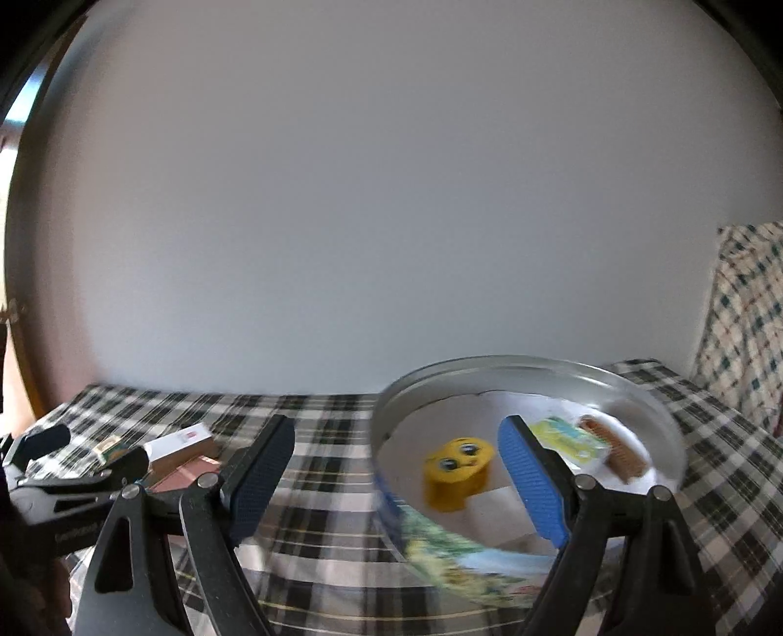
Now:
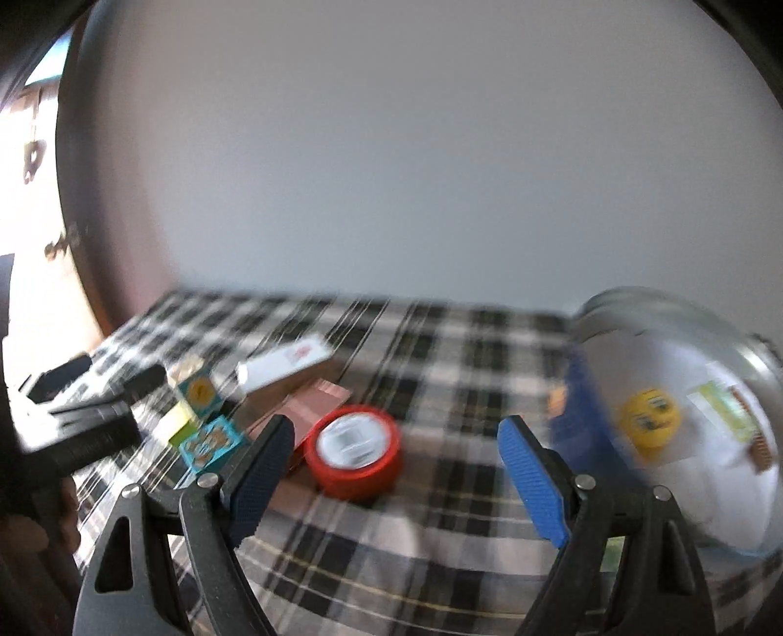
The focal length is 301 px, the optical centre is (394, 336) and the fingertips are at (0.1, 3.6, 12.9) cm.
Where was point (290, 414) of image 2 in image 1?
[183, 476]
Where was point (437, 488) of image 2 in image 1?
[281, 527]
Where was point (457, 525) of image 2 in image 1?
[294, 551]
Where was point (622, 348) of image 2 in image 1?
[464, 407]
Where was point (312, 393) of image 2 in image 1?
[196, 464]
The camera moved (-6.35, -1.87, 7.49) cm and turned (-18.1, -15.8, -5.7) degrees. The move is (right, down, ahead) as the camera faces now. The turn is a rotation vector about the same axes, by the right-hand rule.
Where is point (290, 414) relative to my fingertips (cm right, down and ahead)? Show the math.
Match in image 1: (183, 476)
Lens distortion: too large to triangulate
Depth by eye ≈ 19.3 cm
Right of the camera ≈ -7.1 cm
Down from the camera ≈ 5.3 cm
From the fingertips = (right, down, depth) - fingertips = (-7.1, 5.3, 19.3) - (0.1, 3.6, 12.9) = (-7.2, 1.7, 6.4) cm
Is that point where the fingertips would close? no
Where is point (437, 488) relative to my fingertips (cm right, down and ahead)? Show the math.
Match in image 1: (281, 527)
Lens distortion: too large to triangulate
Depth by eye ≈ 15.9 cm
Right of the camera ≈ 2.5 cm
Down from the camera ≈ 8.9 cm
From the fingertips = (right, down, depth) - fingertips = (2.5, 8.9, 15.9) - (0.1, 3.6, 12.9) = (2.4, 5.3, 3.0) cm
Is that point where the fingertips would close? no
